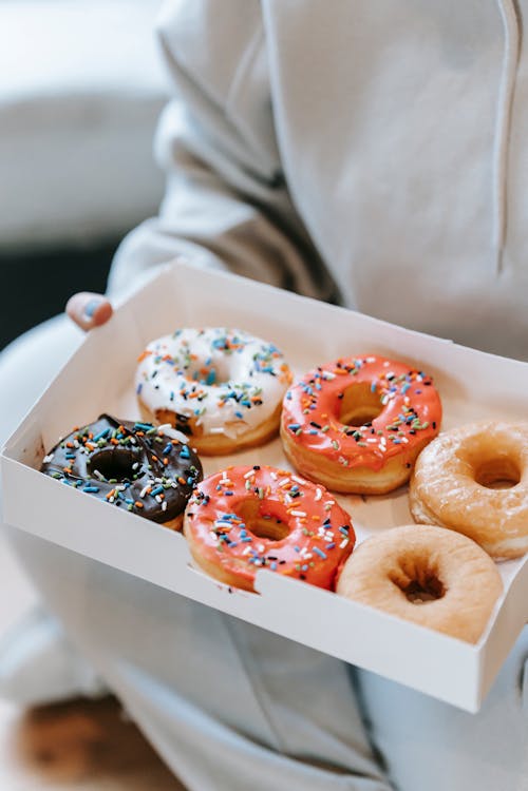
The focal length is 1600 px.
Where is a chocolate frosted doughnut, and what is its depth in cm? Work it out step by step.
Position in the image: (129, 467)
Edge pixels: (53, 448), (196, 482)
Size in pixels = √((196 - 53)² + (482 - 448)²) = 147 px
True size ≈ 8.1 cm
Distance = focal length · true size / size in pixels = 1600 · 8.1 / 147 = 88.2 cm
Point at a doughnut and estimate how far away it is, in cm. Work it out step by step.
Position in the image: (266, 526)
Edge pixels: (186, 514), (355, 539)
Size in pixels = √((355 - 186)² + (539 - 514)²) = 171 px
True size ≈ 9.0 cm
Distance = focal length · true size / size in pixels = 1600 · 9.0 / 171 = 84.2 cm
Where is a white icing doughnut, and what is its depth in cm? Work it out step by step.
Position in the image: (214, 386)
Edge pixels: (137, 368), (280, 402)
Size in pixels = √((280 - 137)² + (402 - 368)²) = 147 px
True size ≈ 8.6 cm
Distance = focal length · true size / size in pixels = 1600 · 8.6 / 147 = 93.6 cm
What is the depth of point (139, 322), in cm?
98.7
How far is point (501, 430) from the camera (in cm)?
88.1
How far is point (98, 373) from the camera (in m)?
0.96
